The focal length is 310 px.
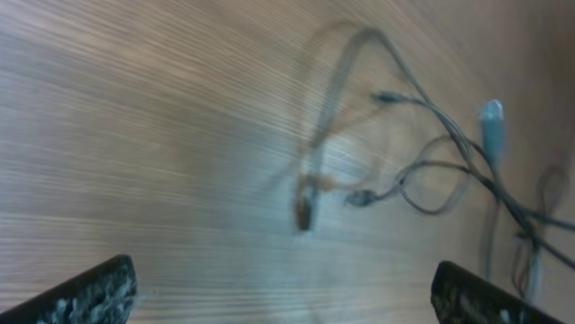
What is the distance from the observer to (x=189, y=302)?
0.217m

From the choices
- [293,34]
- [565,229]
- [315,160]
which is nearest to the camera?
[293,34]

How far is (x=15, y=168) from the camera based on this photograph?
148mm

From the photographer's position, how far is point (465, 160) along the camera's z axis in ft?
1.350

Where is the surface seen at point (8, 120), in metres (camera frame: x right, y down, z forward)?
(-0.130, -0.019, 0.143)

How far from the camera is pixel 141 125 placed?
0.577 ft

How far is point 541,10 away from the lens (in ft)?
1.471

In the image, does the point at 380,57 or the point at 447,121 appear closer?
the point at 380,57

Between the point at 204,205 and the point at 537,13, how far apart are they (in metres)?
0.536

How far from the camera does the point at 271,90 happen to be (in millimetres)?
220

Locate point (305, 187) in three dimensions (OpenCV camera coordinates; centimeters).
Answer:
(1.5, 2.1, 25.7)

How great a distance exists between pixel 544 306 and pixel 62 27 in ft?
3.307

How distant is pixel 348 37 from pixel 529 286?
83.3cm

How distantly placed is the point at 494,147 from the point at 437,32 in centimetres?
23.2

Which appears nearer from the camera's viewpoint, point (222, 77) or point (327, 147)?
point (222, 77)

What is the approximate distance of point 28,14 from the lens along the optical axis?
0.140 meters

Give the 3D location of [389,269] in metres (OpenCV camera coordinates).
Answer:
(0.119, 0.124, 0.358)

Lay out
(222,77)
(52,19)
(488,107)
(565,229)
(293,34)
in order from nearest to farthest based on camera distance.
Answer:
1. (52,19)
2. (222,77)
3. (293,34)
4. (488,107)
5. (565,229)

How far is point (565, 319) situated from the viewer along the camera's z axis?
0.694m

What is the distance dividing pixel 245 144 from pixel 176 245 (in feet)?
0.266

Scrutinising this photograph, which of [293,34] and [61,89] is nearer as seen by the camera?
[61,89]

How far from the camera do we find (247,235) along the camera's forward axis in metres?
0.234

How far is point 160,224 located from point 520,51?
51.8 cm
